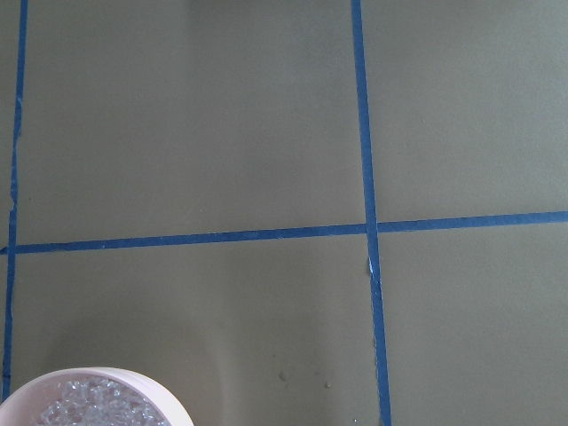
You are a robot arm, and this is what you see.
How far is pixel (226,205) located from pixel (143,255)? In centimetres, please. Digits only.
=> 10.6
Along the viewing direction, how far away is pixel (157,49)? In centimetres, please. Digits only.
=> 47.2
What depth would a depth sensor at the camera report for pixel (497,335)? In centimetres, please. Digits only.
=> 38.5
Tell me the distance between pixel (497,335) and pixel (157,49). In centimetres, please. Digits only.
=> 46.8
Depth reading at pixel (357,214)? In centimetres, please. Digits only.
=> 41.7
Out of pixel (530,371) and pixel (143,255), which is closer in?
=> pixel (530,371)
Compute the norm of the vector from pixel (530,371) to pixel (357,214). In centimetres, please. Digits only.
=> 21.4
